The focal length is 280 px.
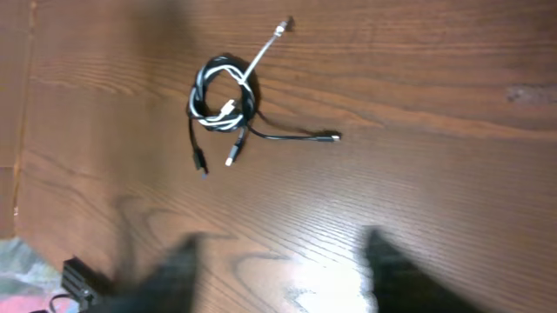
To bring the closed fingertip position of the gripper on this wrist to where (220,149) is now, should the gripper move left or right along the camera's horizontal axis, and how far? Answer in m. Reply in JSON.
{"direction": "left", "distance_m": 0.081}

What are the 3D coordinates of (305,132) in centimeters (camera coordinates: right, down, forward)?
(3.6, -2.8, 34.6)

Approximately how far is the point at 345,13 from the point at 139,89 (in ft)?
1.262

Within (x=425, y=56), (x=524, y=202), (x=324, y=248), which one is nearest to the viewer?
(x=524, y=202)

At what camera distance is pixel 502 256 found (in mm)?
247

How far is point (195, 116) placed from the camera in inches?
16.37

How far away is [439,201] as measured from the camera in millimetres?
272

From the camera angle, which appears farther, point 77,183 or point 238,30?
point 77,183

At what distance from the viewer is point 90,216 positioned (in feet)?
1.980

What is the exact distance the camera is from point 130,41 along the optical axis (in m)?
0.533

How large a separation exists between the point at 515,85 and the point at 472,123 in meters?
0.044

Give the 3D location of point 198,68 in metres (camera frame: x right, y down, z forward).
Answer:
(-0.120, -0.136, 0.439)

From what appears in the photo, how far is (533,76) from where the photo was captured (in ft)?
0.779

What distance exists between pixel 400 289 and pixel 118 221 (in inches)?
20.03

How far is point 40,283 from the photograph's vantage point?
35.89 inches

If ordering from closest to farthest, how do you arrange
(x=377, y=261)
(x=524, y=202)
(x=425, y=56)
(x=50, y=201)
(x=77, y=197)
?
(x=524, y=202) → (x=425, y=56) → (x=377, y=261) → (x=77, y=197) → (x=50, y=201)

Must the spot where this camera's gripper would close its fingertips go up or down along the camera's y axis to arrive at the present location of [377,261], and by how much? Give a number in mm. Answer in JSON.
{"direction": "down", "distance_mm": 79}

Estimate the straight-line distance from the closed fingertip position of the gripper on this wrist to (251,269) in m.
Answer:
0.317

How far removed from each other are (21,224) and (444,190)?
1.044 meters

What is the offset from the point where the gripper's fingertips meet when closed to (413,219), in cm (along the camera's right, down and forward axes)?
(13.9, 3.0, 18.9)

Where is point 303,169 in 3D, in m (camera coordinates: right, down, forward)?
(0.033, 0.018, 0.347)

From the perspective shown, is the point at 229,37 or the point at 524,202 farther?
the point at 229,37

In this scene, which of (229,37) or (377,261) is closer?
(377,261)

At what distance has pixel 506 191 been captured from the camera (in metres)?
0.246

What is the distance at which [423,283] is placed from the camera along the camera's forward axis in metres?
0.279

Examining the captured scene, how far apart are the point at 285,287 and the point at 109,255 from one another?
410 millimetres

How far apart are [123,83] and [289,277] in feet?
1.541
